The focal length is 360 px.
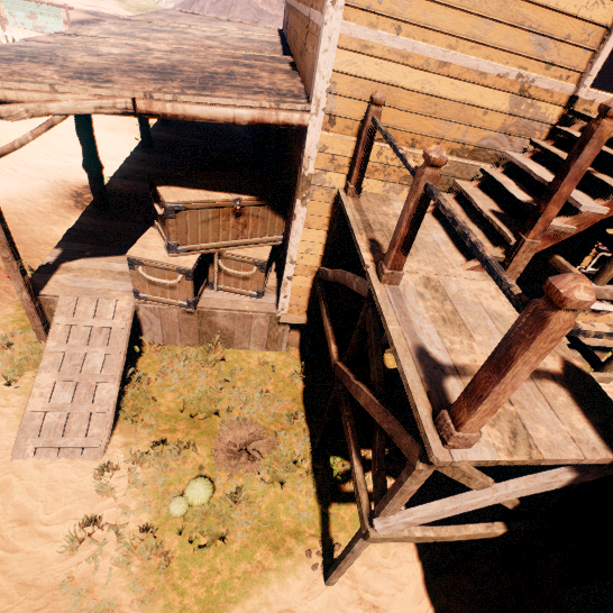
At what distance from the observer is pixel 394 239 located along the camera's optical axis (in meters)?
3.12

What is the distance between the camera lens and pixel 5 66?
465 cm

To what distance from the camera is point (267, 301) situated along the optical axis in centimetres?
663

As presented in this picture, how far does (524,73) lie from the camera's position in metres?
4.29

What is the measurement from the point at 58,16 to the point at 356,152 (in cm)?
2430

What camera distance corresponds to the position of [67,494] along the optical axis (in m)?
4.55

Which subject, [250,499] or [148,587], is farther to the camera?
[250,499]

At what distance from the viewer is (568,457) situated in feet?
7.02

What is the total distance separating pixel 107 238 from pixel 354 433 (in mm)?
6220

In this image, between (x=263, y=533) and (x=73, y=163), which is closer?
(x=263, y=533)

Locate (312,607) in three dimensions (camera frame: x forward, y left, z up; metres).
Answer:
(3.99, -0.08, -3.52)

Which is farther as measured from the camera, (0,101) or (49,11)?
(49,11)

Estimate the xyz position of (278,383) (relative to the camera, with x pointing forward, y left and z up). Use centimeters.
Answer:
(643, 48, -141)

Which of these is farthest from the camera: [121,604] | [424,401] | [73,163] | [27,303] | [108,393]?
[73,163]

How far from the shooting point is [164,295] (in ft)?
19.7

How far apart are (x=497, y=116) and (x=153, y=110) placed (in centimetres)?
418

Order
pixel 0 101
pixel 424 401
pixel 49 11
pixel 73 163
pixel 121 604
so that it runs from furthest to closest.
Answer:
pixel 49 11 → pixel 73 163 → pixel 0 101 → pixel 121 604 → pixel 424 401

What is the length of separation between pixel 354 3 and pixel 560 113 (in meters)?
2.96

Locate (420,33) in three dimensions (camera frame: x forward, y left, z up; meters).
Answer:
(4.01, -1.25, 2.95)

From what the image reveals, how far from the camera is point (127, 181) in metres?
9.25

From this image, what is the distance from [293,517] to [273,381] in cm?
232

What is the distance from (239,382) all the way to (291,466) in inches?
70.1

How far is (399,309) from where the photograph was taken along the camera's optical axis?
3045 mm
